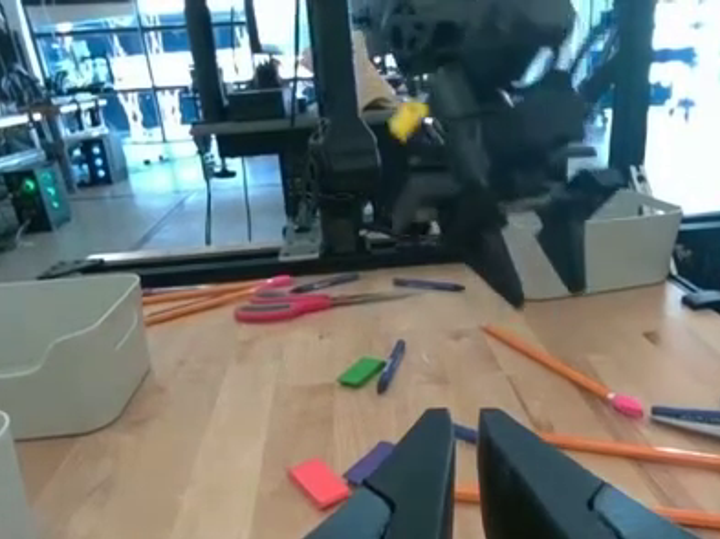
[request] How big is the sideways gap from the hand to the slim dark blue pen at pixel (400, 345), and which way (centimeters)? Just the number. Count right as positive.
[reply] -2.1
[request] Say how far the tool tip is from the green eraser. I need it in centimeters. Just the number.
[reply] 39.3
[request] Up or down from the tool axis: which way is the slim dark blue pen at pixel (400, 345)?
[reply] down
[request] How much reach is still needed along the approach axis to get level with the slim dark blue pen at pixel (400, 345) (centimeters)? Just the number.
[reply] 41.0
